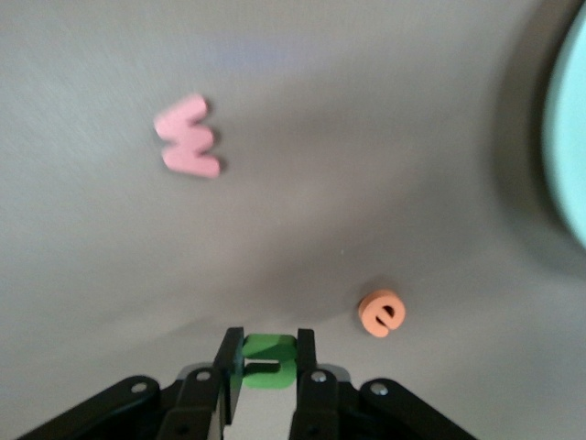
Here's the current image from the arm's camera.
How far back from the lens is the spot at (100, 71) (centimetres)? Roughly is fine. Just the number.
16
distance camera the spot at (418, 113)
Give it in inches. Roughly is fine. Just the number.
7
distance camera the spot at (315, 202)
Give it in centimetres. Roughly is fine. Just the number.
19
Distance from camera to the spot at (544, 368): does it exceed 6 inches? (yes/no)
Yes
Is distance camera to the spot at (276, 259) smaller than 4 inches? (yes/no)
No
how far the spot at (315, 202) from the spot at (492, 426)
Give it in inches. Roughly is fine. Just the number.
8
